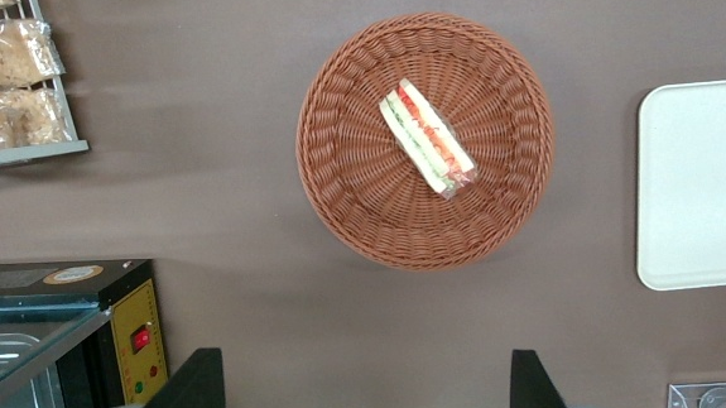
The real-world width of the round reddish-brown basket @ 347,169 is close to twenty-nine centimetres.
To grasp the sandwich @ 428,137, the gripper must open about five centimetres.
Comparing how far the sandwich @ 428,137 and the round reddish-brown basket @ 347,169 are from the camera, the farther is the round reddish-brown basket.
